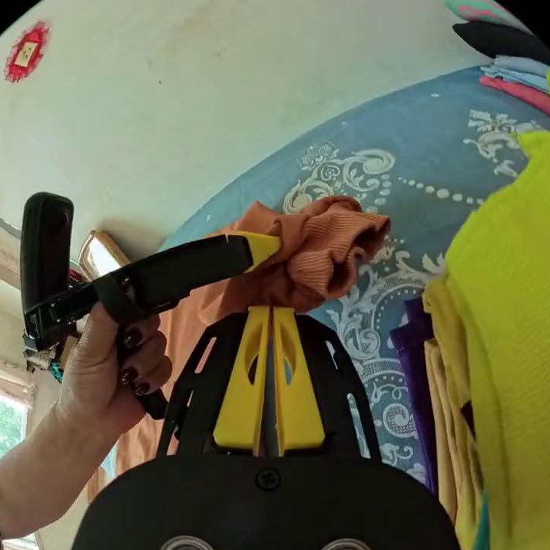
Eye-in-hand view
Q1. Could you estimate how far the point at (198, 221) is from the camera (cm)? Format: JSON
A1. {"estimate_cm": 74.8}

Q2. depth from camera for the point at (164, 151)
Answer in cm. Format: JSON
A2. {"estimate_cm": 65.0}

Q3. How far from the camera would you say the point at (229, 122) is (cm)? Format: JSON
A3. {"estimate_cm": 60.3}

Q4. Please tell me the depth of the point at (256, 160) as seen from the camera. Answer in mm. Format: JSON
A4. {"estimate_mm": 709}

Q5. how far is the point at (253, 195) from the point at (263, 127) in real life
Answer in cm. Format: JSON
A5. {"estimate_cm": 26.4}

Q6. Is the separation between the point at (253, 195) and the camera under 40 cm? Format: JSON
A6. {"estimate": false}

